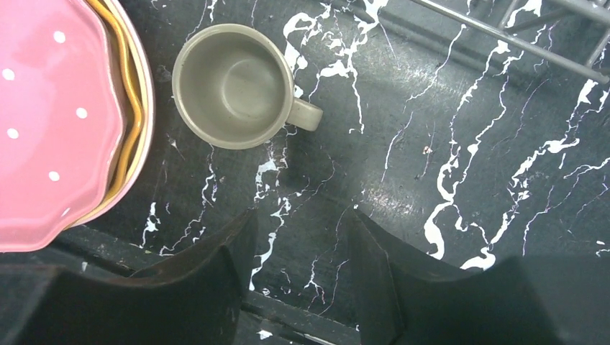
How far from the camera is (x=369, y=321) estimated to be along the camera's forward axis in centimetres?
10.0

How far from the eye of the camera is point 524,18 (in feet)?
0.65

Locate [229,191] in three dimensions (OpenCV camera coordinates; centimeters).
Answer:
(-5.9, 1.2, 24.2)

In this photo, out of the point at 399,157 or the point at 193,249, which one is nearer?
the point at 193,249

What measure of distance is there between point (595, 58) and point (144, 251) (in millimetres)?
359

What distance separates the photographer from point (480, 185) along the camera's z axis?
228 mm

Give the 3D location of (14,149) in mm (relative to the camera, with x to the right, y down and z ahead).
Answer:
(-180, -17, 192)

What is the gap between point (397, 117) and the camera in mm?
219

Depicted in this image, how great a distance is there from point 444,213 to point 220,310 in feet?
0.65

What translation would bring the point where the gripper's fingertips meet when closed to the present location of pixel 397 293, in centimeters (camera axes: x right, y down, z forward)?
(2.9, 0.9, -7.9)

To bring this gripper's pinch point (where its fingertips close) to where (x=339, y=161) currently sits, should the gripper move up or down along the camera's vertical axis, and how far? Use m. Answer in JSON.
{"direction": "up", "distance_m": 0.028}

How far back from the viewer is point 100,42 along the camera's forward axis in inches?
6.80

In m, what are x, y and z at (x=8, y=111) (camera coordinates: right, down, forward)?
(-0.179, -0.039, 0.186)

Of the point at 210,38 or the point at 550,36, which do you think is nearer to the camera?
the point at 210,38

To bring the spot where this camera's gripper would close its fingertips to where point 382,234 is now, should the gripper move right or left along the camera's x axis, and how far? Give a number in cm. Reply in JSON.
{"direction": "right", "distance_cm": 3.4}

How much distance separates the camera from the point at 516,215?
23.2 centimetres

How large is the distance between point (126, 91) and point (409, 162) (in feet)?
0.63

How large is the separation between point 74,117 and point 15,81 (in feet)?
0.12

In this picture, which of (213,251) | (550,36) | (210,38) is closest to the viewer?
(213,251)

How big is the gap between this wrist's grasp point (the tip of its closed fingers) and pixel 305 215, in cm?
9.5

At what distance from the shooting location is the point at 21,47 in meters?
0.18

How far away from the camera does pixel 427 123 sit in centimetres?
21.9

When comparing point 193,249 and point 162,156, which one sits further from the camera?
point 162,156

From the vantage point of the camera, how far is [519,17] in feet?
0.65

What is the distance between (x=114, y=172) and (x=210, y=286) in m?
0.16

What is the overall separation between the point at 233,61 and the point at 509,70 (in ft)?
0.61

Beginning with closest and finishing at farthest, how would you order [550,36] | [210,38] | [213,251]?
[213,251]
[210,38]
[550,36]
